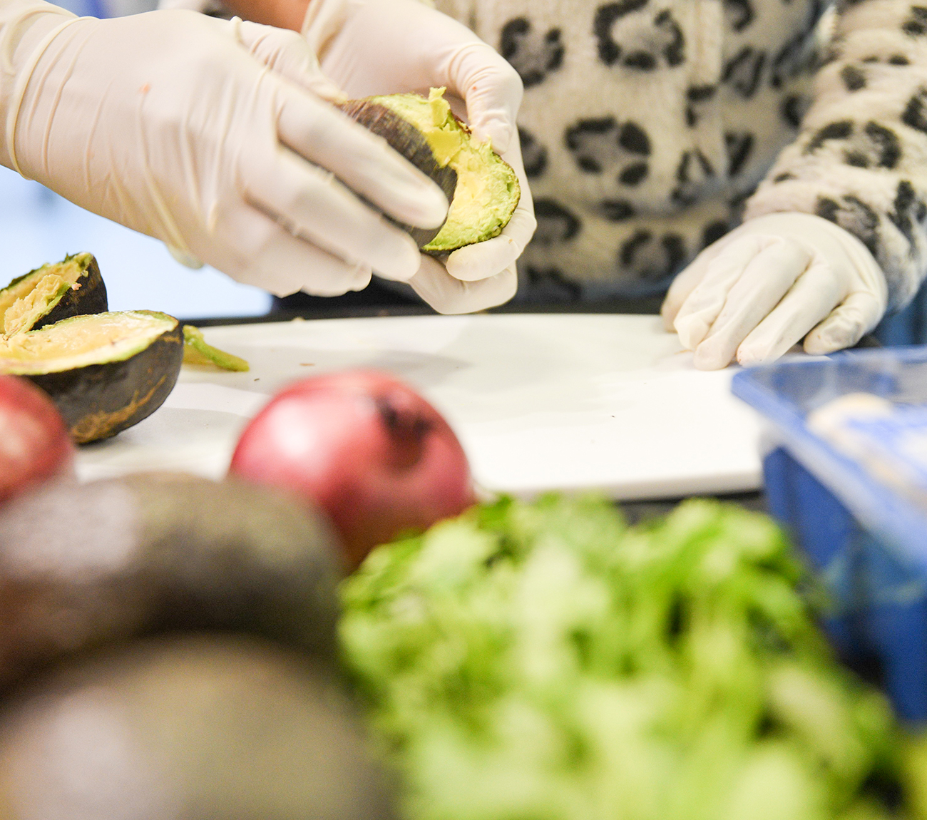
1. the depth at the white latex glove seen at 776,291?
53.8 cm
